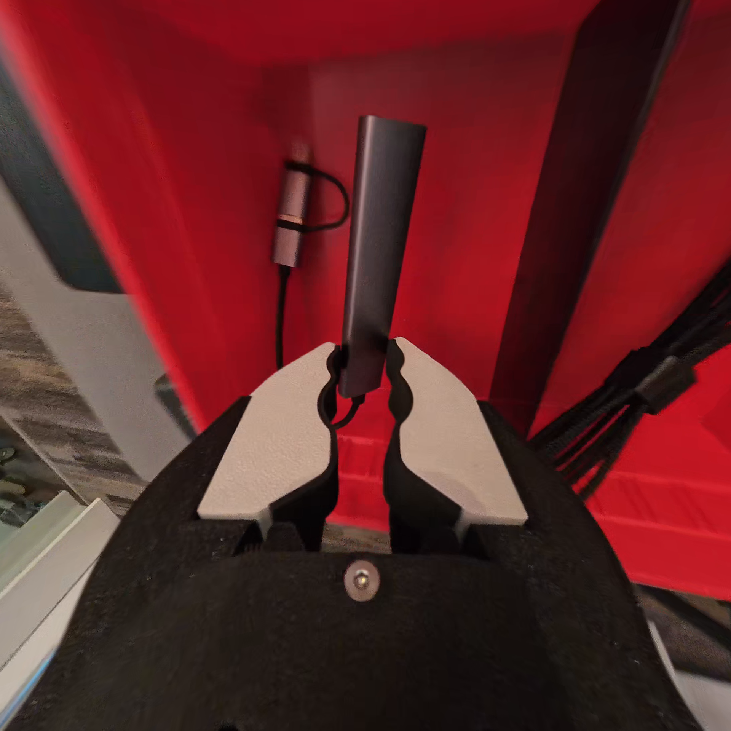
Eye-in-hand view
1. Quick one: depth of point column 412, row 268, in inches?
about 7.1 in
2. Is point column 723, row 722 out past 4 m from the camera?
no
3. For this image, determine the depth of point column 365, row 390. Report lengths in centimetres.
about 14.2 cm
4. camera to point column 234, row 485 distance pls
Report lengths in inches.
about 2.7 in
